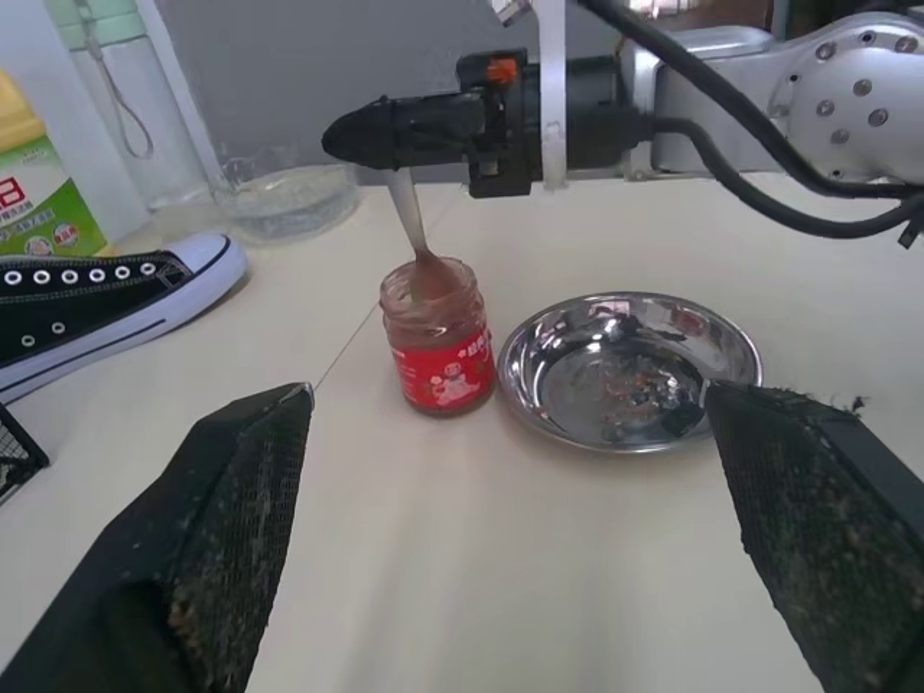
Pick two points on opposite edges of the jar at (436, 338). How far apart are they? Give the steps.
Actual size ≈ 5.7 cm
Endpoints: (391, 348), (487, 328)
Size in pixels = sqrt((487 - 391)^2 + (348 - 328)^2) = 98 px
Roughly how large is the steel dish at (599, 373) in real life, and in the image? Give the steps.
Actual size ≈ 14.4 cm
Endpoints: (497, 373), (763, 373)
Size in pixels = 763 - 497 = 266 px
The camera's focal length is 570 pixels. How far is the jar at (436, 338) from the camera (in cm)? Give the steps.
Depth = focal length * actual size / size in pixels = 570 * 5.7 / 98 = 33.2 cm
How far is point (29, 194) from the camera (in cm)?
53.4
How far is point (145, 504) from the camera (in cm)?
6.3
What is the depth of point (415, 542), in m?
0.28
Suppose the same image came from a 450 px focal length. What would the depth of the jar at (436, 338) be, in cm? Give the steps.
Depth = focal length * actual size / size in pixels = 450 * 5.7 / 98 = 26.2 cm
